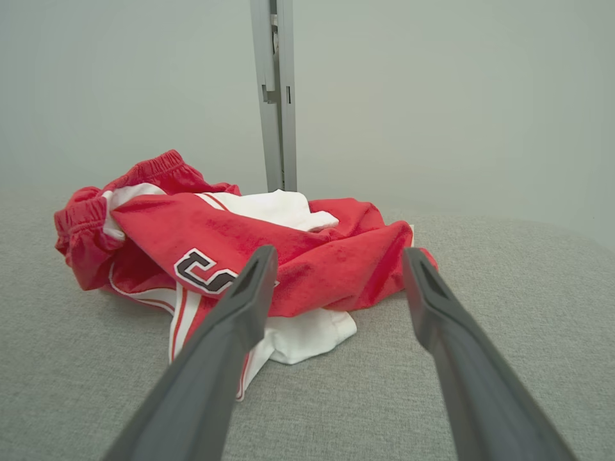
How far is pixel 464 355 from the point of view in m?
0.065

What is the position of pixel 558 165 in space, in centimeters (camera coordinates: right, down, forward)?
(56.5, -14.6, 66.6)

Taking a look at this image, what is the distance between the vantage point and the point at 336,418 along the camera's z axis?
19.9 centimetres

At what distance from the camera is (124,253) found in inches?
10.07

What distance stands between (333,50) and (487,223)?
0.458 meters

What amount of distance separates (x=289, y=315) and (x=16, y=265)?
320mm

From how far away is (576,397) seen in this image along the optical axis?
203 millimetres

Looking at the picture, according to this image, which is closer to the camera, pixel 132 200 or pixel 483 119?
pixel 132 200

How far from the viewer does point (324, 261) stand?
225 mm

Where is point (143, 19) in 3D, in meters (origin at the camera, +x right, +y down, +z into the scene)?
(-0.344, -0.443, 0.667)

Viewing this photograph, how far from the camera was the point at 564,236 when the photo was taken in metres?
0.406

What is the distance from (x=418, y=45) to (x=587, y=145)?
0.431 meters

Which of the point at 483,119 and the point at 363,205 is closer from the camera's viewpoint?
the point at 363,205

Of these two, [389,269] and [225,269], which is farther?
[389,269]

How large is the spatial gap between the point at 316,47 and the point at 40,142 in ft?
2.531

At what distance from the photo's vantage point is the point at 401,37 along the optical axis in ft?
1.981

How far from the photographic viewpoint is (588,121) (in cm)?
61.4
